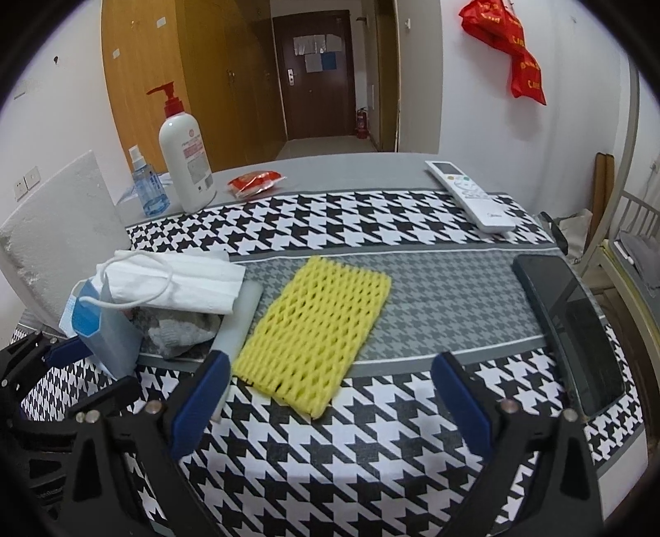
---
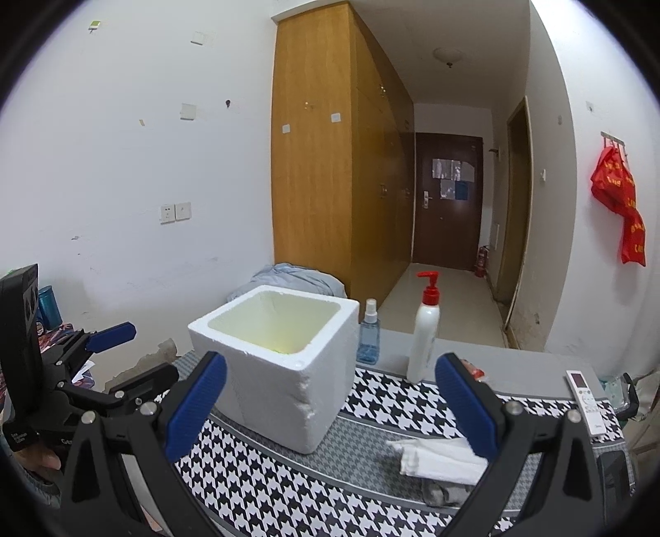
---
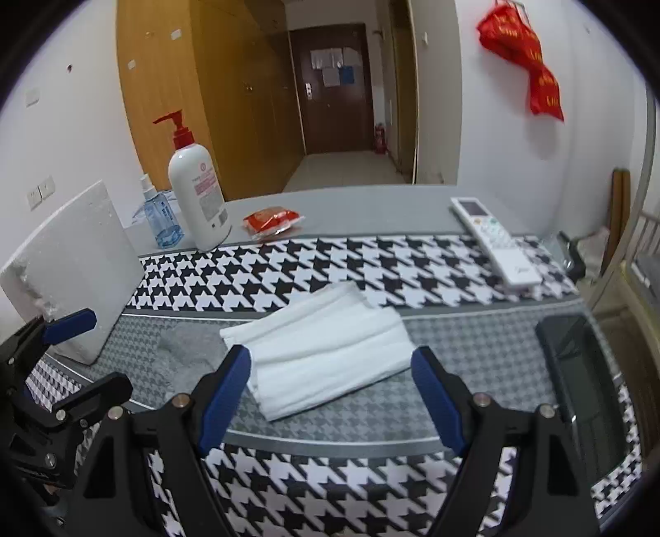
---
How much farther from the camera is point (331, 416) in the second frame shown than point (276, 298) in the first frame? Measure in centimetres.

14.4 centimetres

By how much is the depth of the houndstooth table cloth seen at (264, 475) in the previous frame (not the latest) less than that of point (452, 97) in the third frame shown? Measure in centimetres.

64.1 centimetres

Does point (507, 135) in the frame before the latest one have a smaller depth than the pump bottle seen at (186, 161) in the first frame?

no

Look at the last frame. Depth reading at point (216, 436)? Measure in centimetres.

6.7 centimetres

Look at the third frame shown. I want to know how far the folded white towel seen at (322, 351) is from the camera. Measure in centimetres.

17.7 centimetres

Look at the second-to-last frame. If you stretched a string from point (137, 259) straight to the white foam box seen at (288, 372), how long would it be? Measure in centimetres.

106.8 centimetres

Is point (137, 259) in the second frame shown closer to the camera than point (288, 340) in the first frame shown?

no

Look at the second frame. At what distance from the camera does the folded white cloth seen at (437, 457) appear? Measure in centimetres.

21.4 centimetres

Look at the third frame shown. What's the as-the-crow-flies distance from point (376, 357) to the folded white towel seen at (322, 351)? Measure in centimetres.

3.9 centimetres

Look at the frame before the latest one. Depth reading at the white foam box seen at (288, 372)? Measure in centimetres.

23.0 centimetres

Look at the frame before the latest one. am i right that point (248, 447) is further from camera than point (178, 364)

no

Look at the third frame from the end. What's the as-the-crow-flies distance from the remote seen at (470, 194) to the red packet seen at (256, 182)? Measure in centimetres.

27.6 centimetres

